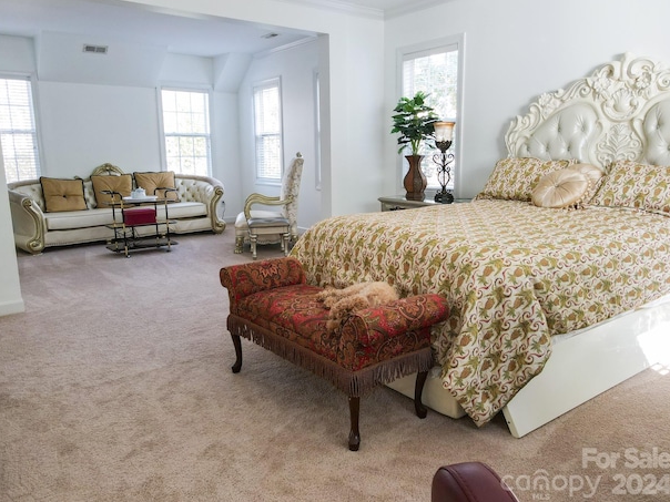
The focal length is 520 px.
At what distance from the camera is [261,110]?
8257mm

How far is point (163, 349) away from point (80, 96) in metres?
5.67

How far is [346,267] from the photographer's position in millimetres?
2990

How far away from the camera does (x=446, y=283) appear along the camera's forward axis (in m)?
2.35

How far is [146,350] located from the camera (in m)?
3.30

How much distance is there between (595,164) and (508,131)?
885mm

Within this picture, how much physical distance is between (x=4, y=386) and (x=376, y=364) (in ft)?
6.84

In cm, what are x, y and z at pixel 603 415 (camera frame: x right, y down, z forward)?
(127, 78, 243)

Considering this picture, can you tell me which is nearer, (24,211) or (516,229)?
(516,229)

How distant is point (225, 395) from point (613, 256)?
2094 mm

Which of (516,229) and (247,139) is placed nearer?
(516,229)

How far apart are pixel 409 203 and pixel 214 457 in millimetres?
3432

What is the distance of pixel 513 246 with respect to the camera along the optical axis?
7.80 ft

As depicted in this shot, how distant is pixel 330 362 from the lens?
222cm

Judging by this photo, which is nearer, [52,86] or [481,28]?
[481,28]

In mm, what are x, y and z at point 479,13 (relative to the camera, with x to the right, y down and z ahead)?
(1361, -2231, 4810)

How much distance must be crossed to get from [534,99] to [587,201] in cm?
135

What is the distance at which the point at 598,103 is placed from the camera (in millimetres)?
3996

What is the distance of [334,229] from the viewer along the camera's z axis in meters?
3.15

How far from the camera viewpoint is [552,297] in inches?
88.9

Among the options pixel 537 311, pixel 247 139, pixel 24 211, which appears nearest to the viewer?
pixel 537 311

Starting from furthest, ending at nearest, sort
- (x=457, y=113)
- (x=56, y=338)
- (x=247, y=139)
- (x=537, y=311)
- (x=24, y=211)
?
(x=247, y=139)
(x=24, y=211)
(x=457, y=113)
(x=56, y=338)
(x=537, y=311)

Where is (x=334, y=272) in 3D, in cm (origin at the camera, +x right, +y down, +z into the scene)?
(0, 12, 305)
